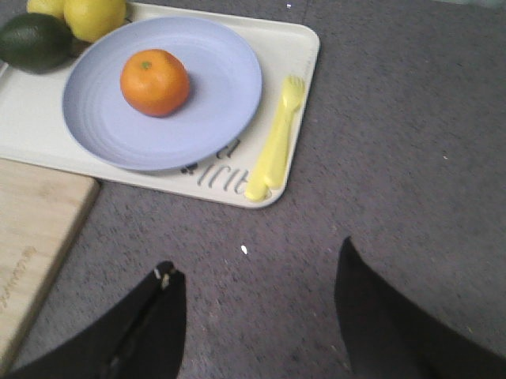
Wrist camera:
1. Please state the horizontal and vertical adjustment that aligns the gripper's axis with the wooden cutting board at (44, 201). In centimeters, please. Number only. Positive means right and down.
[-21.4, 9.0]
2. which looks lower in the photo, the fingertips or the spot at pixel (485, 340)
the spot at pixel (485, 340)
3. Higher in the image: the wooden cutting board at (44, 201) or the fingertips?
the wooden cutting board at (44, 201)
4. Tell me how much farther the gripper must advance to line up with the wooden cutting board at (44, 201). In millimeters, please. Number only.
267
